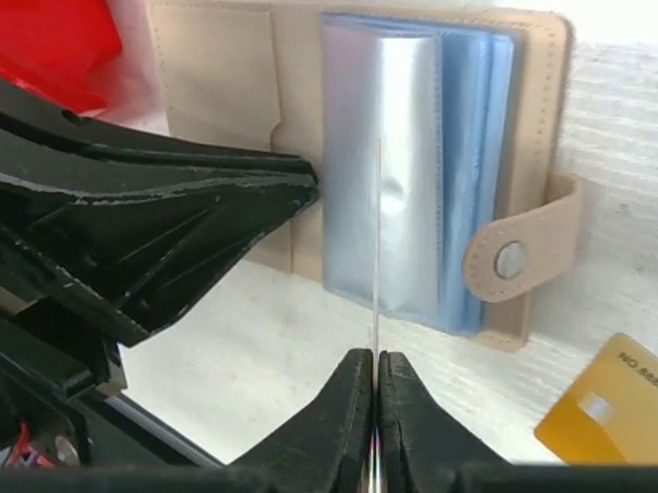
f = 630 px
**Question:** Distance from camera to the spot at (389, 287): does it exceed 90 millimeters?
**Answer:** yes

**Question:** How far do you reckon the spot at (108, 154) is from the spot at (618, 328) (mm)?
**Answer:** 163 millimeters

**Question:** Quick one: the spot at (538, 287) nearer the lens than the spot at (636, 135)?
**Answer:** no

**Question:** Find the depth of the spot at (108, 154). [mm]
**Answer:** 200 millimeters

**Question:** Between the spot at (525, 189) and the spot at (338, 141), which is further from where the shot was taken?
**Answer:** the spot at (338, 141)

